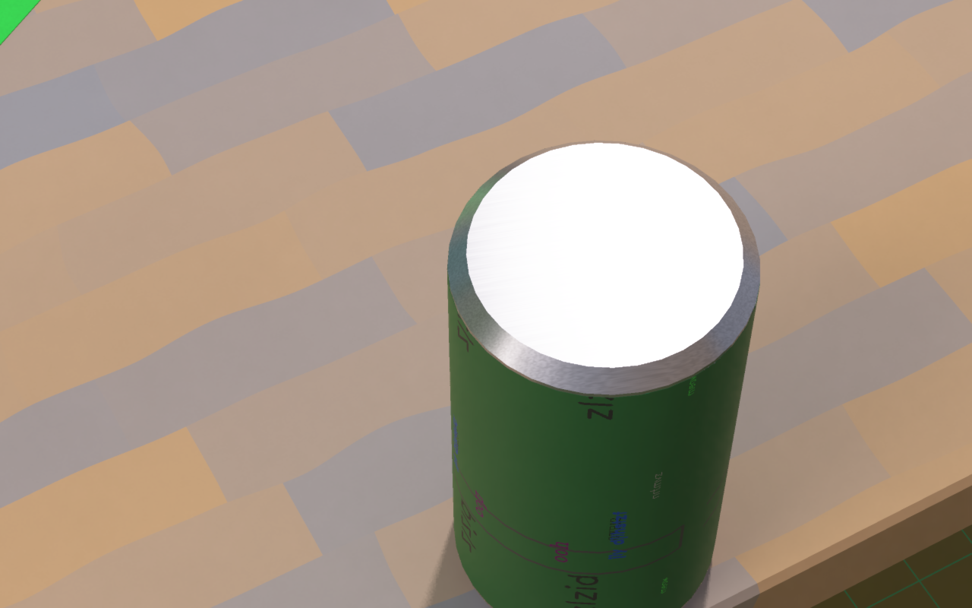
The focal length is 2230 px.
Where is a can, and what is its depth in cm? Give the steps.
Location: (595, 375)
Endpoints: (449, 374), (743, 374)
Size in the image = 743 - 449 = 294 px
True size ≈ 6.4 cm
Depth = focal length · true size / size in the image = 2230 · 6.4 / 294 = 48.5 cm
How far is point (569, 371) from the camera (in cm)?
45.1
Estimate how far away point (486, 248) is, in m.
0.47
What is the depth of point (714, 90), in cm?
65.1
